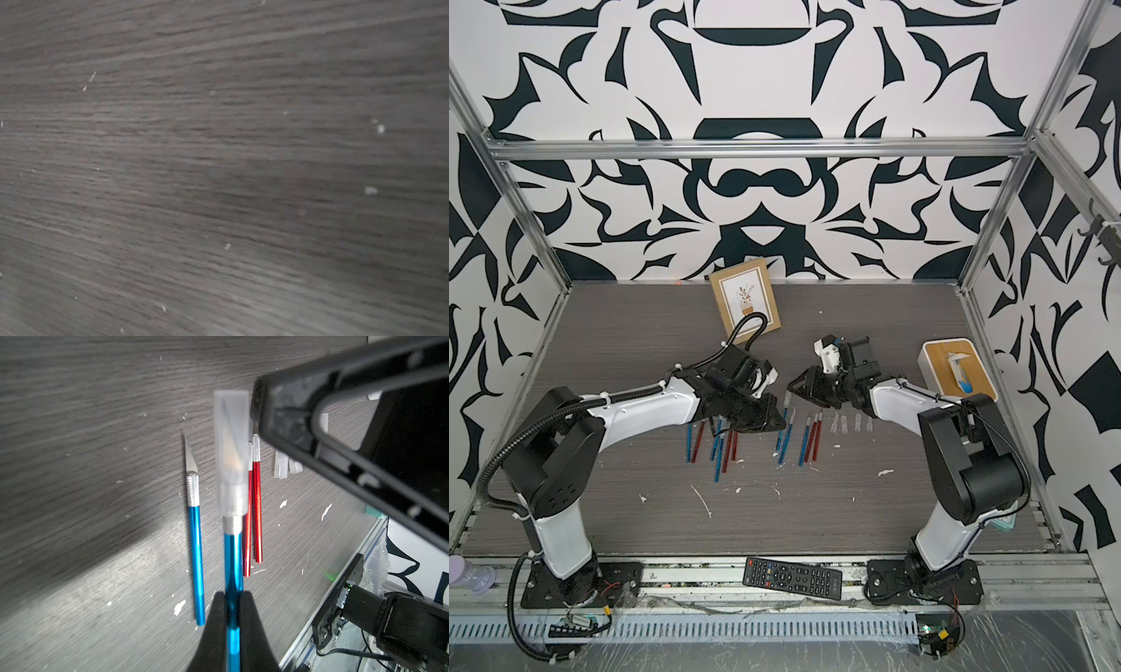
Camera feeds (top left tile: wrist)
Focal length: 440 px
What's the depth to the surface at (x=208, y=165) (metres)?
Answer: ~0.151 metres
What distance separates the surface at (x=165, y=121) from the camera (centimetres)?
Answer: ~15.8 centimetres
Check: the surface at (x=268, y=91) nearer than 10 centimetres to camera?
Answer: no
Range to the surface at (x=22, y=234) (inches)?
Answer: ~7.6 inches
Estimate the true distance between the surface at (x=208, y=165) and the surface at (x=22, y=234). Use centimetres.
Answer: ~10.0 centimetres
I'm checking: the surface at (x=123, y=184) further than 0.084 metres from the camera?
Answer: yes
